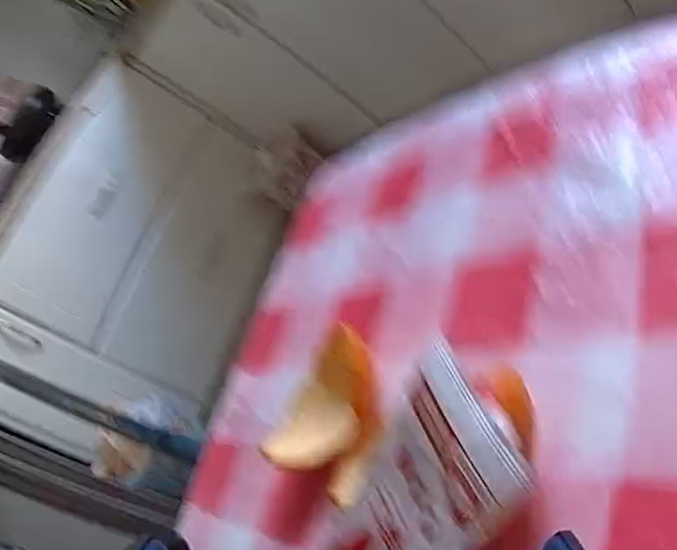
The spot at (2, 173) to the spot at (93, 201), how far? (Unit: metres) Somewhere around 0.670m.
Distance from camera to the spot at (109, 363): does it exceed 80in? no
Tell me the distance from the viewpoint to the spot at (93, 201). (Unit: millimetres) The depth is 1323mm.
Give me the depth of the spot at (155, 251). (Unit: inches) Roughly 55.1in.
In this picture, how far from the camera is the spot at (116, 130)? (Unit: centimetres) The camera is 139.8cm from the spot at (116, 130).
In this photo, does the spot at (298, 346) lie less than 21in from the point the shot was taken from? yes
